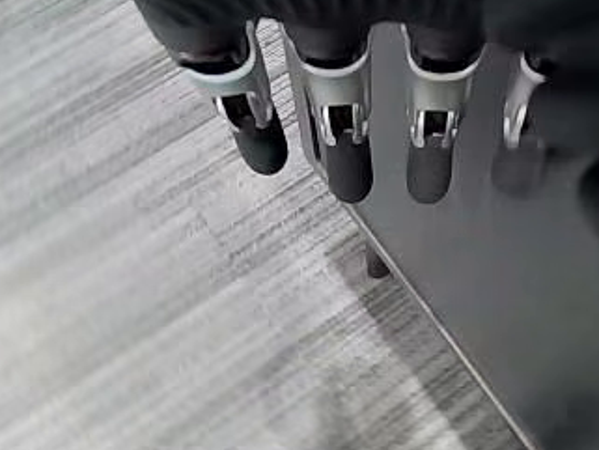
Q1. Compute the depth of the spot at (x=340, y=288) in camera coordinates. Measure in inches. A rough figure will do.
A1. 24 inches

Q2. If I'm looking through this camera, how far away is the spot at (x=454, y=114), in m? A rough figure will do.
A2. 0.16 meters

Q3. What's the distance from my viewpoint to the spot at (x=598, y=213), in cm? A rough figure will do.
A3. 7 centimeters

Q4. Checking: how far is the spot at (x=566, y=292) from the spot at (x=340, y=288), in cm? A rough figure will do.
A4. 42 centimeters

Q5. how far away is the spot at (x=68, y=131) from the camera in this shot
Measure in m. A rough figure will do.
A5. 0.70 meters

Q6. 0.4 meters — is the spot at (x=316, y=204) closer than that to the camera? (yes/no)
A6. no

